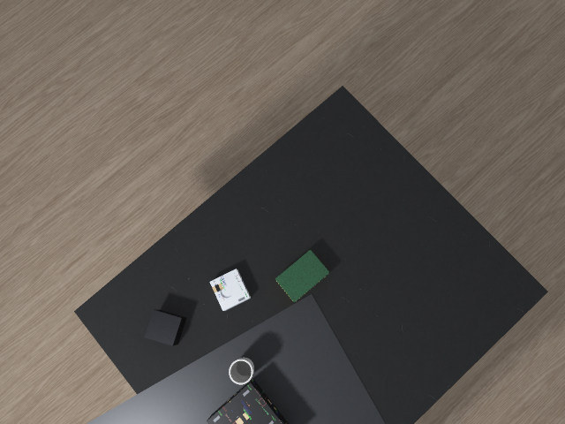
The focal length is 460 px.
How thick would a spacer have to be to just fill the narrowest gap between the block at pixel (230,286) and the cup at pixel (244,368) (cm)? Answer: approximately 11 cm
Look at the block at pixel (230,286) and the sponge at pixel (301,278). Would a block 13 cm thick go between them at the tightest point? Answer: no
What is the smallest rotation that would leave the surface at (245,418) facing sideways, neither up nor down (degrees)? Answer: approximately 90 degrees
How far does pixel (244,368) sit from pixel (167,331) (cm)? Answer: approximately 19 cm
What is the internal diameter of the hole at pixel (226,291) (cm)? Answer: approximately 3 cm
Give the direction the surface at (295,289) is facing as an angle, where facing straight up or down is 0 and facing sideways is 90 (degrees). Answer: approximately 0 degrees
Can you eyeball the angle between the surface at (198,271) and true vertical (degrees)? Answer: approximately 90 degrees
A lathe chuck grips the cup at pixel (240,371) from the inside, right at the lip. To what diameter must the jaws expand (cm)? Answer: approximately 4 cm
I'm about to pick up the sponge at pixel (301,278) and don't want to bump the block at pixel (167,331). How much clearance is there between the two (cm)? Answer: approximately 23 cm
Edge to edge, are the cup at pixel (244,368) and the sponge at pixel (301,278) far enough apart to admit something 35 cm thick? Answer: no
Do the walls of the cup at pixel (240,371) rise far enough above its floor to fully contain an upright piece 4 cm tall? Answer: yes
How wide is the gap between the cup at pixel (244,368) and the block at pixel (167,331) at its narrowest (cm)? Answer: approximately 14 cm
